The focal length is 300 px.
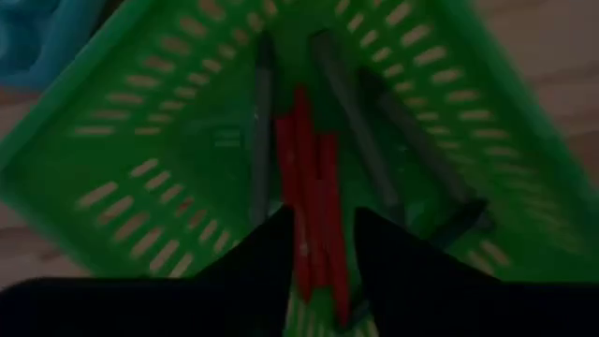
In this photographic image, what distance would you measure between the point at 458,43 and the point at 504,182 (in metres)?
0.05

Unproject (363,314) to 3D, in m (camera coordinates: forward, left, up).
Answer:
(0.144, -0.030, -0.068)

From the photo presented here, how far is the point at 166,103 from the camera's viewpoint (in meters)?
0.11

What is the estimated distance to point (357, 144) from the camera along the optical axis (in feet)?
0.40

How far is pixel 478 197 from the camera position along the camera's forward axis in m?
0.12

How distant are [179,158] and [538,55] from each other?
6.04 inches

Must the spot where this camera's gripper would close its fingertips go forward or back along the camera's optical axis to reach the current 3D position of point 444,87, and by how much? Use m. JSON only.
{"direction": "back", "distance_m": 0.022}

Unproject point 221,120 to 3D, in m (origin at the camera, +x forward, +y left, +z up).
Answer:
(0.125, 0.033, 0.021)

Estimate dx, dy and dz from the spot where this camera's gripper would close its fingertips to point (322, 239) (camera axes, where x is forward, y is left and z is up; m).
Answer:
(0.022, 0.001, -0.010)

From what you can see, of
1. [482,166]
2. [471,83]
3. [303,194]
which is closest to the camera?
[471,83]

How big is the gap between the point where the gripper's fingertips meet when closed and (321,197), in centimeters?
1.9

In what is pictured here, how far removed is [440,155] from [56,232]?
12.9 centimetres

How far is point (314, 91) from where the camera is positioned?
0.12 m

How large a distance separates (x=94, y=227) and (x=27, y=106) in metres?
0.08

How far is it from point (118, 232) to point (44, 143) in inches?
1.26

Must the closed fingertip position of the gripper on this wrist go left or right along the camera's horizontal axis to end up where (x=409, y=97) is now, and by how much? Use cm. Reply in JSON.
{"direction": "right", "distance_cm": 2.9}

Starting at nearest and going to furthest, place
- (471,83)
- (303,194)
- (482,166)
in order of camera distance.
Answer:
(471,83) → (482,166) → (303,194)

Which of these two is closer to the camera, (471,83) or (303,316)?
(471,83)

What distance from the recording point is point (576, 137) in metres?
0.13

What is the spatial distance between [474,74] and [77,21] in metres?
0.12

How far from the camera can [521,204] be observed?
0.324ft

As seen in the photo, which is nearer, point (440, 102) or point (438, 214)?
point (440, 102)

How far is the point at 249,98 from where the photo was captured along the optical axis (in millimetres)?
122

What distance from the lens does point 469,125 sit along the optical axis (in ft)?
0.30

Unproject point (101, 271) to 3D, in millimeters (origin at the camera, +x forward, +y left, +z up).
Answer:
(83, 55, -27)

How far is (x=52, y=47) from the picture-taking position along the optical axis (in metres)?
0.10

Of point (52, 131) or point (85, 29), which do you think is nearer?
point (52, 131)
